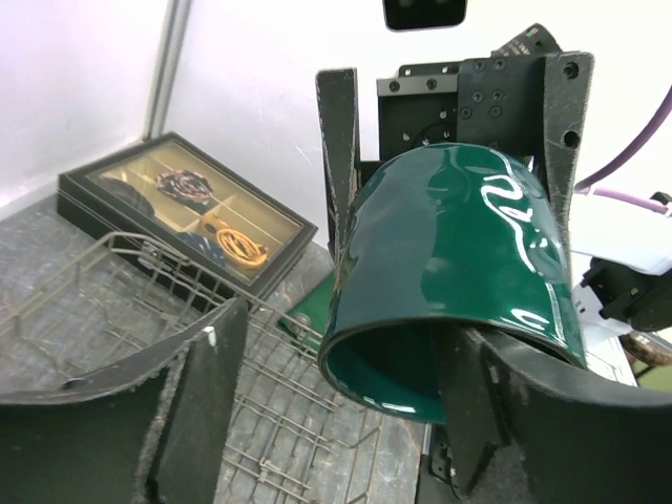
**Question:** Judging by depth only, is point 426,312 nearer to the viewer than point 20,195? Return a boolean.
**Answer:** true

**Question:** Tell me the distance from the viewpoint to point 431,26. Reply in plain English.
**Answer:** The distance between the lens and point 431,26 is 204 mm.

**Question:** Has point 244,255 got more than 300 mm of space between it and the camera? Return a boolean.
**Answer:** true

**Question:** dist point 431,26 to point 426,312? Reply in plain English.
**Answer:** Going straight from point 431,26 to point 426,312 covers 160 mm.

